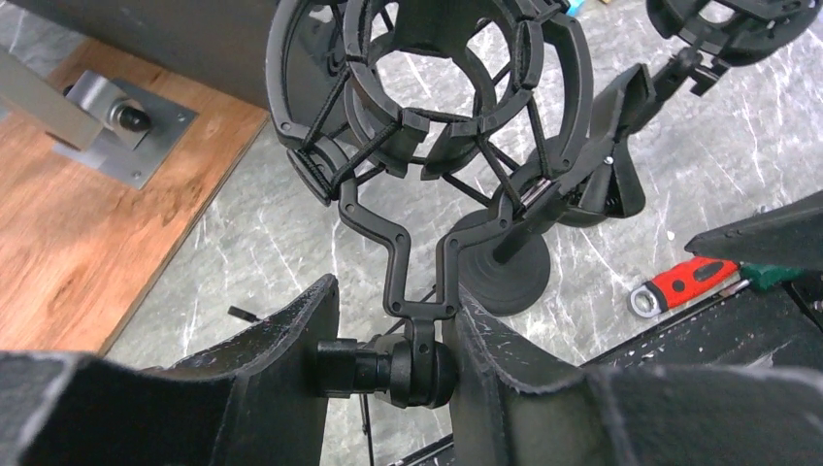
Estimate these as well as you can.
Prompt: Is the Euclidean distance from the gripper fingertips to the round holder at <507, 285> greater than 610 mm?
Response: No

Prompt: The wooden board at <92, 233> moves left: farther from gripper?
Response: Yes

